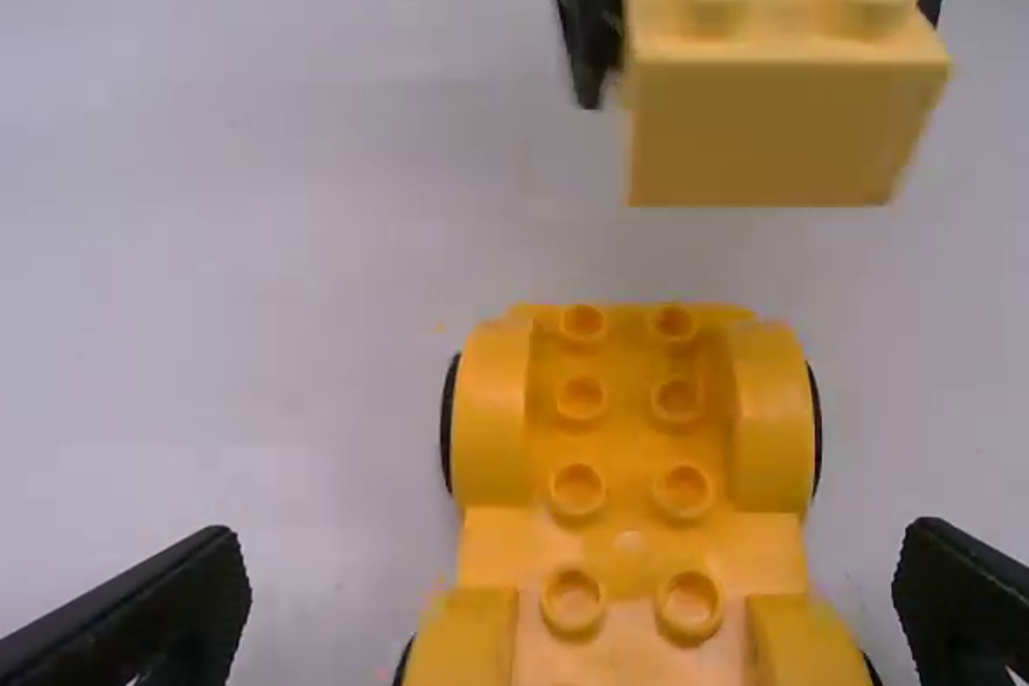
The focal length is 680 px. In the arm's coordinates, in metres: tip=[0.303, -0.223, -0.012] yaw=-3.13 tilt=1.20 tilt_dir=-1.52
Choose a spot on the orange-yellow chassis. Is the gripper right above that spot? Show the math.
Orange-yellow chassis: pixel (631, 488)
Going straight down, the gripper lands at: (578, 569)
Offset right in the picture ≈ 0.008 m
Offset up in the picture ≈ 0.014 m
Picture right, in the arm's axes = (cos(yaw), sin(yaw)) = (cos(-3.13), sin(-3.13)) = (-1.000, -0.012)
Picture up, in the arm's axes = (-sin(yaw), cos(yaw)) = (0.012, -1.000)
Move = offset right * picture right + offset up * picture up = 0.008 * (-1.000, -0.012) + 0.014 * (0.012, -1.000) = (-0.008, -0.014) m
Goal = tip + move = (0.303, -0.223) + (-0.008, -0.014) = (0.295, -0.237) m
Length of the move = sqrt((-0.008)^2 + (-0.014)^2) = 0.016 m
Lined up (within 0.02 m)? 0.016 < 0.02, so yes
